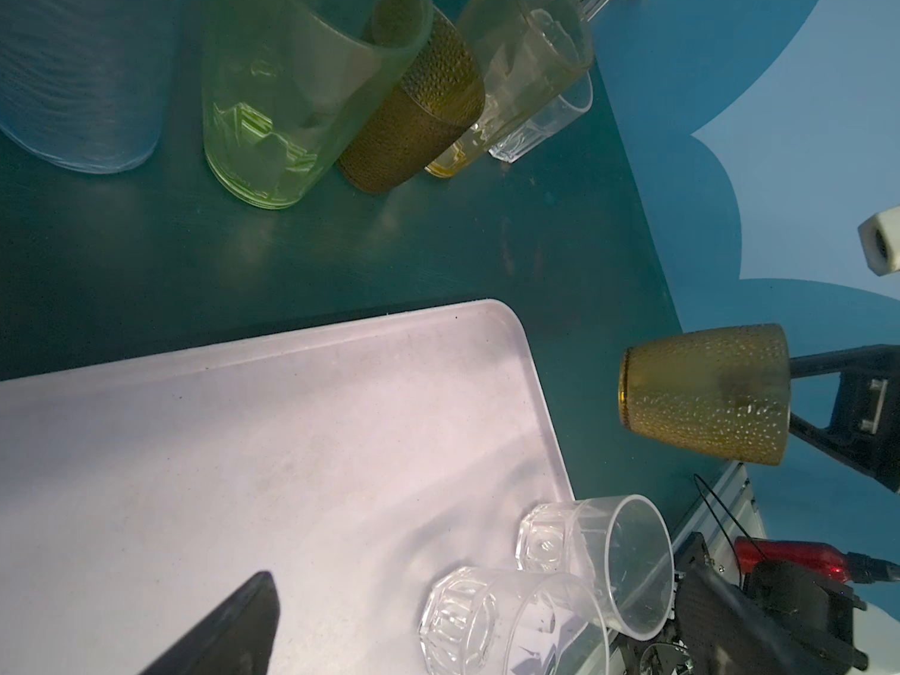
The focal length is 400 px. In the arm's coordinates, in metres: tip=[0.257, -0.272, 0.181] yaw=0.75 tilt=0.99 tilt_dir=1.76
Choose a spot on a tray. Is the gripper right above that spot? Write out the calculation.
Tray: pixel (345, 457)
Where the gripper would land: (280, 540)
Offset right in the picture ≈ 0.031 m
Offset up in the picture ≈ 0.041 m
Picture right, in the arm's axes = (cos(yaw), sin(yaw)) = (cos(0.75), sin(0.75)) = (0.732, 0.682)
Picture up, in the arm's axes = (-sin(yaw), cos(yaw)) = (-0.682, 0.732)
Move = offset right × picture right + offset up × picture up = 0.031 × (0.732, 0.682) + 0.041 × (-0.682, 0.732) = (-0.005, 0.051) m
New position = tip + move = (0.257, -0.272) + (-0.005, 0.051) = (0.252, -0.221) m
Length of the move = √((-0.005)² + 0.051²) = 0.051 m
Lined up (within 0.02 m)? 0.051 ≥ 0.02, so no
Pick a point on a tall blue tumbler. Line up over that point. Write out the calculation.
Tall blue tumbler: pixel (59, 35)
Where the gripper would land: (280, 540)
Offset right in the picture ≈ -0.112 m
Offset up in the picture ≈ 0.156 m
Picture right, in the arm's axes = (cos(yaw), sin(yaw)) = (cos(0.75), sin(0.75)) = (0.732, 0.682)
Picture up, in the arm's axes = (-sin(yaw), cos(yaw)) = (-0.682, 0.732)
Move = offset right × picture right + offset up × picture up = -0.112 × (0.732, 0.682) + 0.156 × (-0.682, 0.732) = (-0.188, 0.038) m
New position = tip + move = (0.257, -0.272) + (-0.188, 0.038) = (0.069, -0.234) m
Length of the move = √((-0.188)² + 0.038²) = 0.192 m
Lined up before moving (within 0.02 m)? 0.192 ≥ 0.02, so no
